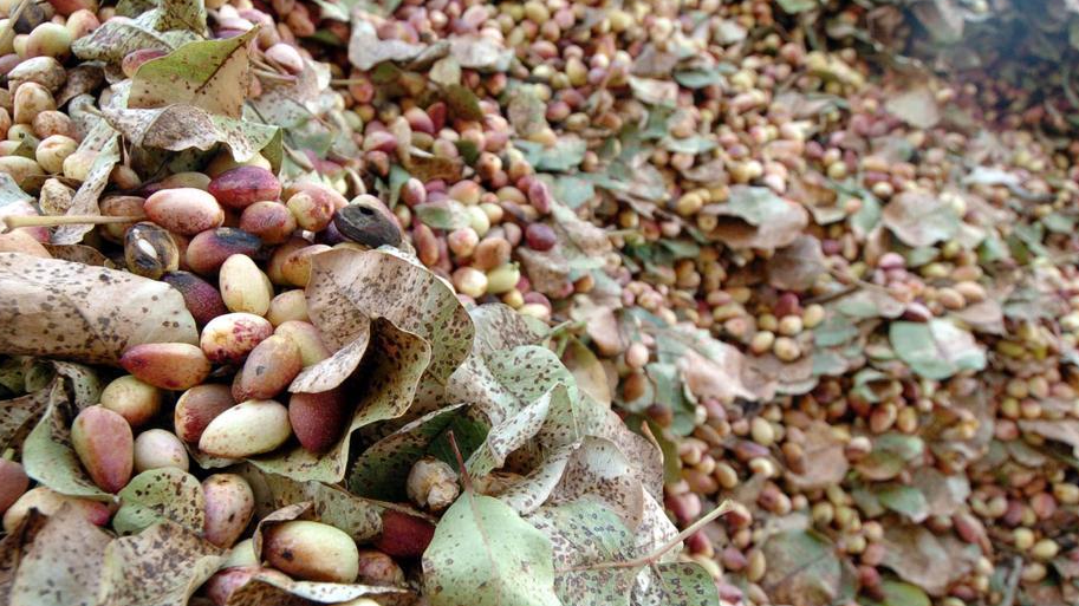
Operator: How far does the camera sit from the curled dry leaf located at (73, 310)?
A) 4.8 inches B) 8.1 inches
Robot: B
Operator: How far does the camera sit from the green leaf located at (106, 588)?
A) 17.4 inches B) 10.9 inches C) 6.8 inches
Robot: C
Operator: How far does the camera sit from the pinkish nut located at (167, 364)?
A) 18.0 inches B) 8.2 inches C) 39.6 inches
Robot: B
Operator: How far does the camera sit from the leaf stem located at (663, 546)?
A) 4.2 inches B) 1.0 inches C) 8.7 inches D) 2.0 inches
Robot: C
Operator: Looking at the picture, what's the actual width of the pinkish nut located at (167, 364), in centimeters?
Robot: 1.0 centimeters
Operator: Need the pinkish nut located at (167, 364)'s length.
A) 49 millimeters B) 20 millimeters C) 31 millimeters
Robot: B
